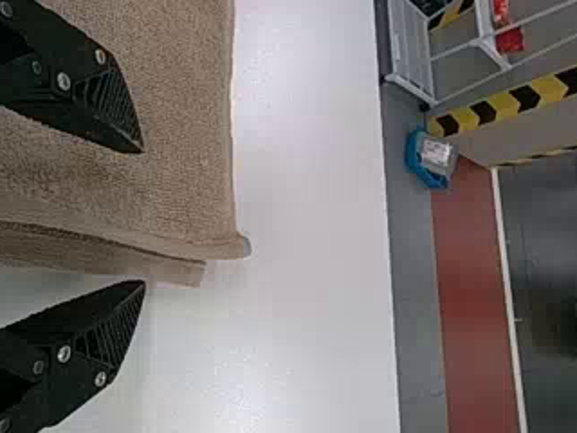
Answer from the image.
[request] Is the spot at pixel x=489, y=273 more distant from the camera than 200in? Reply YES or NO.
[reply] NO
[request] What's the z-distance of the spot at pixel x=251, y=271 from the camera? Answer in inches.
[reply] Roughly 11in.
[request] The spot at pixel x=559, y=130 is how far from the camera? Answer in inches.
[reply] Estimated at 81in.
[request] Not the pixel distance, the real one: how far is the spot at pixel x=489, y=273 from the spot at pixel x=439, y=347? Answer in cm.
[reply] Somewhere around 79cm.
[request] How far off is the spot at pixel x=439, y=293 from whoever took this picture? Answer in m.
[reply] Close to 1.96m.
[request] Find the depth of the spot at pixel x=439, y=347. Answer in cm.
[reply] About 188cm.
